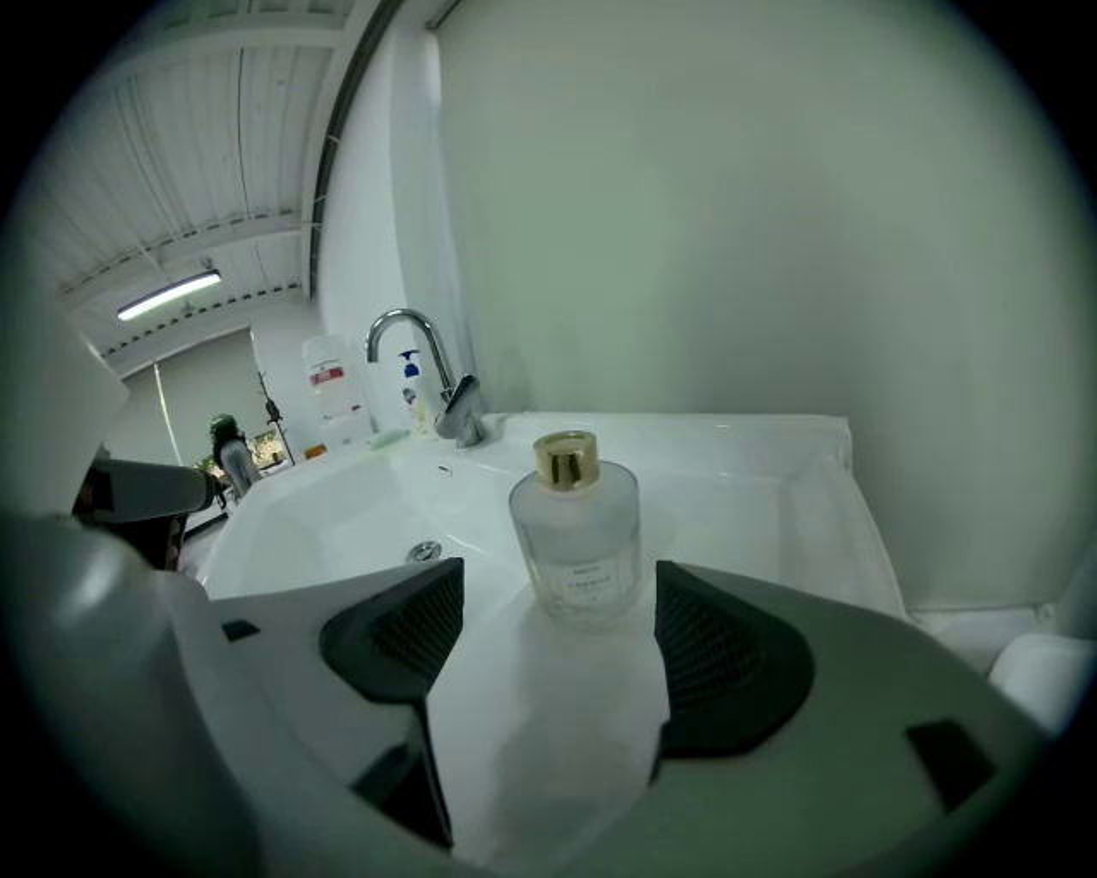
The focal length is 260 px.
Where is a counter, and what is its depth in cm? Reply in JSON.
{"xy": [780, 498], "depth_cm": 17.0}
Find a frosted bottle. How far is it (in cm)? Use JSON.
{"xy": [576, 523], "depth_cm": 10.5}
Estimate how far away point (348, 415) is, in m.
1.290
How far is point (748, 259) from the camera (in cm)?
23.9
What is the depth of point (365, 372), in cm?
113.7
